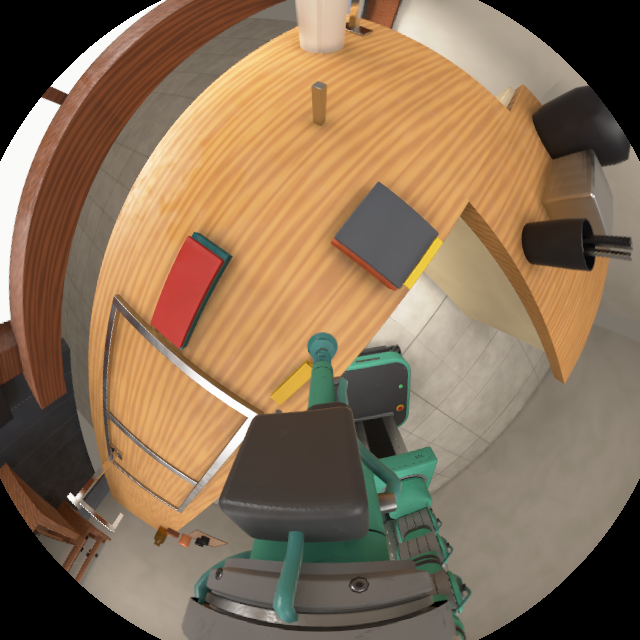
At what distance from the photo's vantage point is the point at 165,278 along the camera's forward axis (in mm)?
362

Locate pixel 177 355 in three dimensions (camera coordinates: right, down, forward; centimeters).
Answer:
(-30.6, 7.6, 38.9)

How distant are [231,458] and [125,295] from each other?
51.2 cm

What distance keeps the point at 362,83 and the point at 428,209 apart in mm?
333

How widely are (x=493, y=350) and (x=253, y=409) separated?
6.210ft

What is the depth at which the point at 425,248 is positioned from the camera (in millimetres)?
302

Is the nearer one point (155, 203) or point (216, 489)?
point (155, 203)

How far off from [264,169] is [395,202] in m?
0.237

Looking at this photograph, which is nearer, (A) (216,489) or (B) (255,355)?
(B) (255,355)

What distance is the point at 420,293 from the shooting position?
1.296 meters

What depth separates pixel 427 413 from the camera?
1535 millimetres

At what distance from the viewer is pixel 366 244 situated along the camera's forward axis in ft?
0.993

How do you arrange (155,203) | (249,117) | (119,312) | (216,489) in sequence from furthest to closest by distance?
(216,489), (119,312), (155,203), (249,117)

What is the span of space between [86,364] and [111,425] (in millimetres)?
2303

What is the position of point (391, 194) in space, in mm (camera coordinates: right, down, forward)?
(111, -194, 282)

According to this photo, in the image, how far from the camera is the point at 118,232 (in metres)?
0.330

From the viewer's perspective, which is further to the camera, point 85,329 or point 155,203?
point 85,329

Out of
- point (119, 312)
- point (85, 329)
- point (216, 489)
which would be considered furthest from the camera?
point (85, 329)

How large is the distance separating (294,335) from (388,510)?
1.136 feet

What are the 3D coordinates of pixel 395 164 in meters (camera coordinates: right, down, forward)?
(0.140, -0.289, 0.310)

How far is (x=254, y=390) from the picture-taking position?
1.378ft

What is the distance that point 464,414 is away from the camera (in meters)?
1.558

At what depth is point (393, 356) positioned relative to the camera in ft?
3.792
